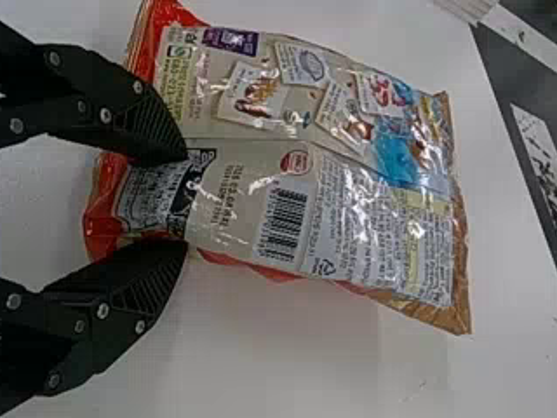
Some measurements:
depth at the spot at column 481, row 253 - 32.2 cm
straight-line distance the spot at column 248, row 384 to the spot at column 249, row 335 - 2.4 cm
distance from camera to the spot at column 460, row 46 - 49.9 cm
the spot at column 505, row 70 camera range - 259.3 cm
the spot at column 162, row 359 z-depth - 17.9 cm
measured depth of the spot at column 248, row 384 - 18.9 cm
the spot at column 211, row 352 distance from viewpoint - 18.9 cm
